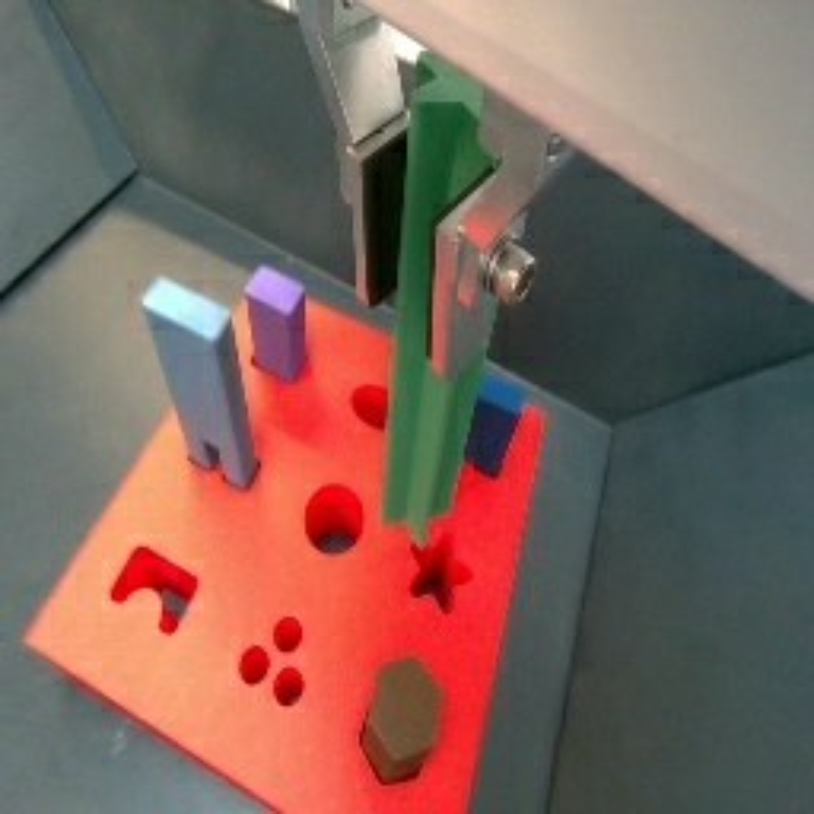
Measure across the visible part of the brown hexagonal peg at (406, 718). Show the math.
True size ~ 2.9 cm
Edge pixels: (367, 718), (437, 718)
Apparent size = 437 - 367 = 70 px
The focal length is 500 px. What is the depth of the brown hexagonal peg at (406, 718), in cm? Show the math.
Depth = focal length * true size / apparent size = 500 * 2.9 / 70 = 20.7 cm
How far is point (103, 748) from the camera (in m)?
0.276
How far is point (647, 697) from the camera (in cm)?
27.6
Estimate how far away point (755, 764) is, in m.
0.229
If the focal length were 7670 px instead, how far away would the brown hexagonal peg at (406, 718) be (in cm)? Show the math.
Depth = focal length * true size / apparent size = 7670 * 2.9 / 70 = 317.8 cm
